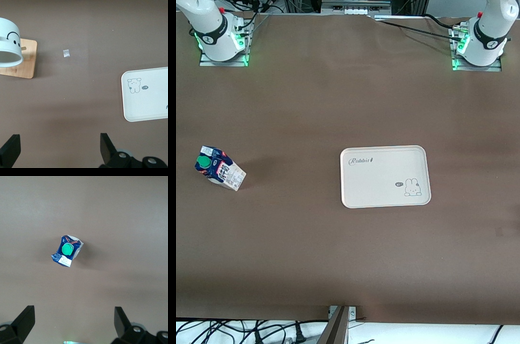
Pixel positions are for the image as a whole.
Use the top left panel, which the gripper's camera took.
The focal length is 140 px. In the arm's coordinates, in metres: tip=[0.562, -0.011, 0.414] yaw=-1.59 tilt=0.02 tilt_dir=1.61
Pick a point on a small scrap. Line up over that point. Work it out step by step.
Small scrap: at (67, 53)
Where the gripper would land: (69, 91)
Gap right in the image ≈ -0.006 m
Gap up in the image ≈ 0.160 m
Image right, in the arm's axes = (cos(yaw), sin(yaw)) = (cos(-1.59), sin(-1.59)) = (-0.019, -1.000)
Image up, in the arm's axes = (-sin(yaw), cos(yaw)) = (1.000, -0.019)
Move = gap right × image right + gap up × image up = -0.006 × (-0.019, -1.000) + 0.160 × (1.000, -0.019) = (0.160, 0.003) m
New position = tip + move = (0.562, -0.011) + (0.160, 0.003) = (0.722, -0.008) m
Distance to move = √(0.160² + 0.003²) = 0.160 m
Already lined up (within 0.02 m)? 0.160 ≥ 0.02, so no
